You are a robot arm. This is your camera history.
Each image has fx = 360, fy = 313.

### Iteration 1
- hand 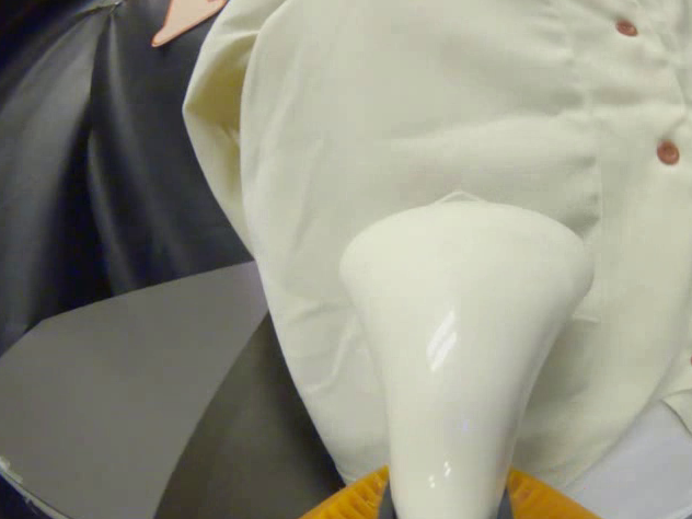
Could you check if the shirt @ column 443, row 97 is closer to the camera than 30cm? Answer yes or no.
Yes.

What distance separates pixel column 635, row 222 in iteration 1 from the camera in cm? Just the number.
14.0


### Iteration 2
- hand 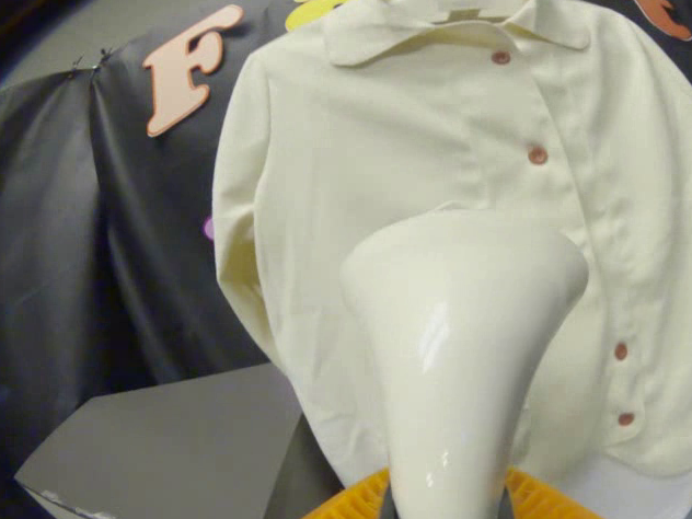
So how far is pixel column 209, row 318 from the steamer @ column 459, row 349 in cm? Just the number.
64.5


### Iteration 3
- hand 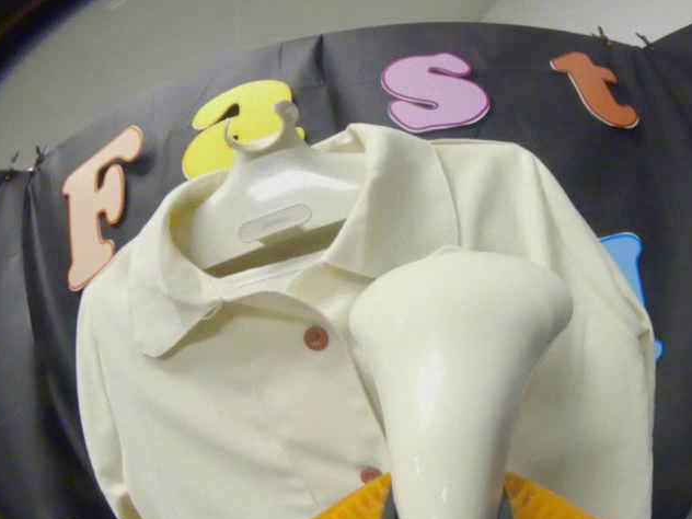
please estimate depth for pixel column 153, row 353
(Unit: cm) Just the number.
18.9

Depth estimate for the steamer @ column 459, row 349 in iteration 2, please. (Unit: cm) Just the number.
10.4


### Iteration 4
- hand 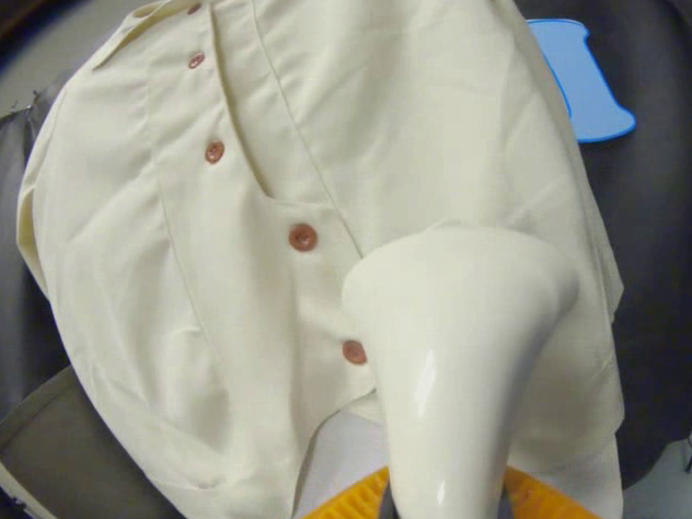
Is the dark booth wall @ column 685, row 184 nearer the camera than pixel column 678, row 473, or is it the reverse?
dark booth wall @ column 685, row 184

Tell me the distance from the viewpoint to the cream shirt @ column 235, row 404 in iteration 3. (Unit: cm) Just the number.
17.8

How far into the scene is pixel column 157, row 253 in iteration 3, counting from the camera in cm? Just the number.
19.9

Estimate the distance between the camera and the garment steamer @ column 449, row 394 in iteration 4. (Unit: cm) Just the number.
9.7

